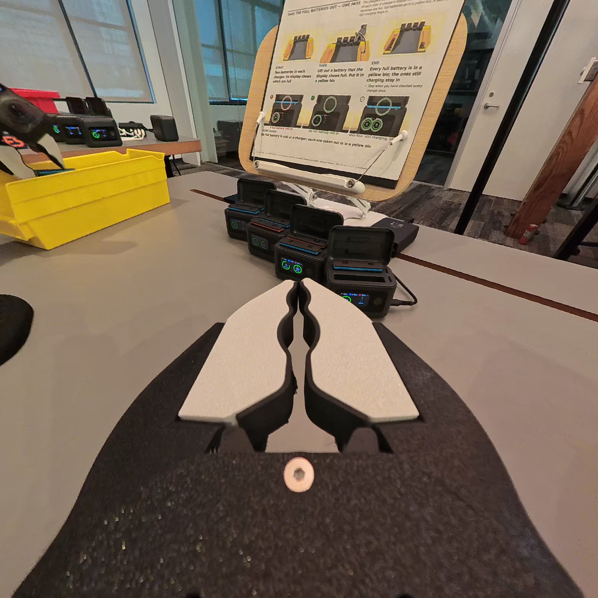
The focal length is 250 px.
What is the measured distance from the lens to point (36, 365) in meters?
0.234

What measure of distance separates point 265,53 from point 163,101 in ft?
14.387

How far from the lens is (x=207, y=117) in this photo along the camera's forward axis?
381.6 centimetres

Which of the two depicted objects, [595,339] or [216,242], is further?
[216,242]

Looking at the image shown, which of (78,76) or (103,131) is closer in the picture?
(103,131)

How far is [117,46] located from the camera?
3067mm

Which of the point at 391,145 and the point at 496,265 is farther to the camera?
the point at 496,265

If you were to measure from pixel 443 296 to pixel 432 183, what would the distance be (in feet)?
13.132

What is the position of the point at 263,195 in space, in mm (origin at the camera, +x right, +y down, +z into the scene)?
(-63, -185, 447)

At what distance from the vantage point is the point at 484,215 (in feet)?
8.410

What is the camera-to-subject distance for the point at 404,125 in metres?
0.343

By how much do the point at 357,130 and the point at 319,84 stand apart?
0.105m

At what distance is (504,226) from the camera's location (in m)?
2.337

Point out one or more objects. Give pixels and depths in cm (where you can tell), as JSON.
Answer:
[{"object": "dark power brick", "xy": [395, 230]}, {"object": "cable", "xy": [408, 303]}, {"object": "stand", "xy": [436, 93], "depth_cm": 32.2}, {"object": "yellow bin", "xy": [87, 191], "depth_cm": 42.3}]

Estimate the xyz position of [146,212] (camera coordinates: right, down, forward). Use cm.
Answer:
(-33.1, -18.9, 54.6)

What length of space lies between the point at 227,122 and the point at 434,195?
11.552 feet

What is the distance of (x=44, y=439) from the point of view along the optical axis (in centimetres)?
18.5

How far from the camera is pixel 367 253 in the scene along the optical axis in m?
0.306
